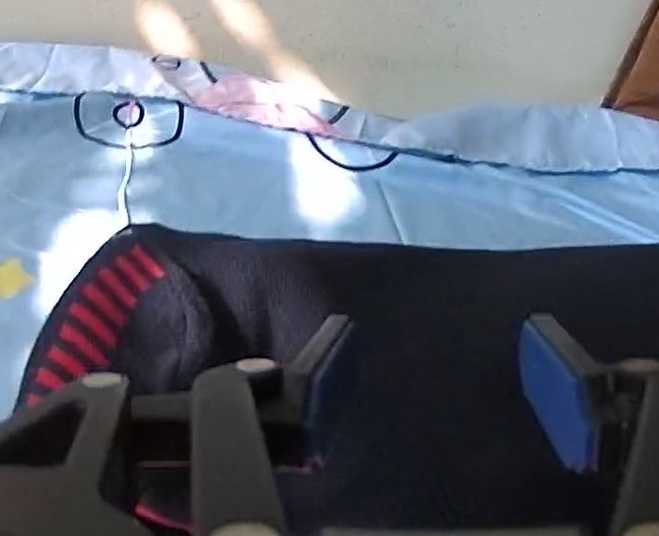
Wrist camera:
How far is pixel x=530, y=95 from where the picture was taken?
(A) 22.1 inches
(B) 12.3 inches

A

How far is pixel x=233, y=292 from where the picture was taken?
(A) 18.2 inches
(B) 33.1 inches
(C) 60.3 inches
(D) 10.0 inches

D

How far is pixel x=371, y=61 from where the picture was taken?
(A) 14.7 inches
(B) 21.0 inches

B

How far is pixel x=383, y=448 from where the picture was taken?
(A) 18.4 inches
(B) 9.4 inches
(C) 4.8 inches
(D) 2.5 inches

B

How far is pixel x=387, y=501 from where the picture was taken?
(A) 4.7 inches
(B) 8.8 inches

B

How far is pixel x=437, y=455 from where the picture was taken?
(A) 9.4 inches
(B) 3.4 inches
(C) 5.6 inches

A

